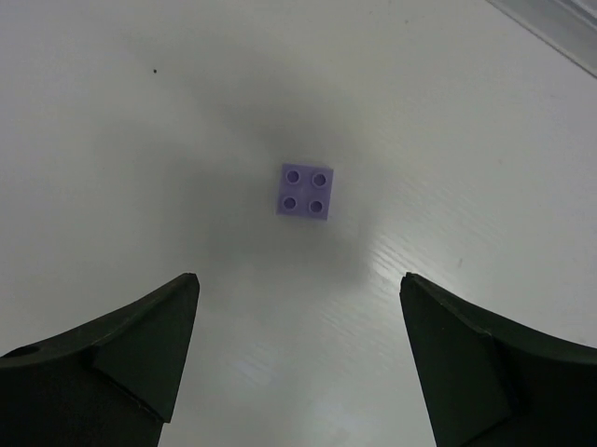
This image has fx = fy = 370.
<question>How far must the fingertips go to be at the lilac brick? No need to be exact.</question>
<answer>9 centimeters</answer>
